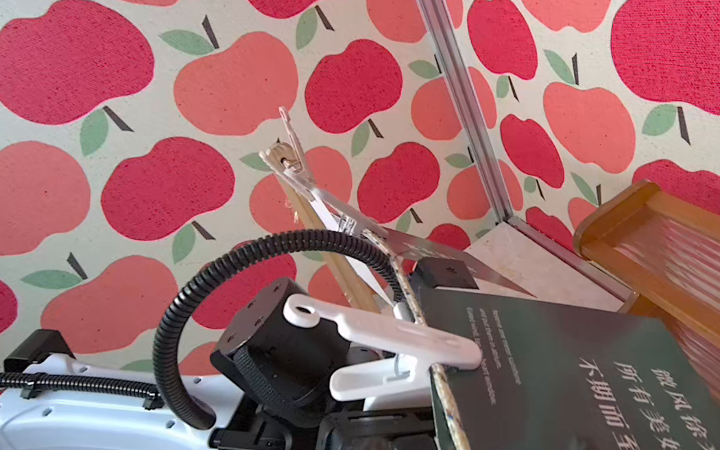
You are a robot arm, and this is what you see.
camera proximity the point at (483, 435) vs the point at (459, 121): The point at (483, 435)
distance the point at (437, 193) to the point at (518, 195): 17.6 centimetres
the point at (492, 238) depth from viewpoint: 97.6 centimetres
the point at (518, 195) z-depth: 94.9 centimetres
the point at (584, 383) z-depth: 19.2 centimetres
